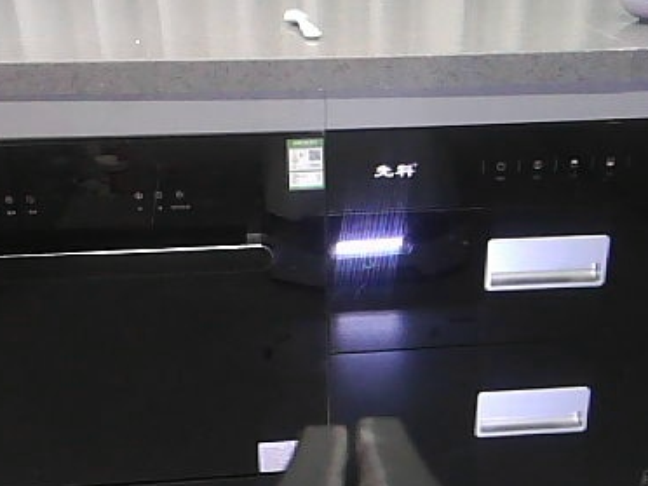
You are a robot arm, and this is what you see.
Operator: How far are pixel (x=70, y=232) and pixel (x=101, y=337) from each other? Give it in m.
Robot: 0.143
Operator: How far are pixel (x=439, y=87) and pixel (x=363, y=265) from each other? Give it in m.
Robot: 0.243
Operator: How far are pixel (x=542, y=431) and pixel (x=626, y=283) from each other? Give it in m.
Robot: 0.252
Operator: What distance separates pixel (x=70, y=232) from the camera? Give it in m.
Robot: 1.054
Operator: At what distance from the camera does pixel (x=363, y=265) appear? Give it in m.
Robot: 1.097
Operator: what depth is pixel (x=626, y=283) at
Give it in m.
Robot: 1.139
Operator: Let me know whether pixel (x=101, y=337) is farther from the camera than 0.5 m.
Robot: yes
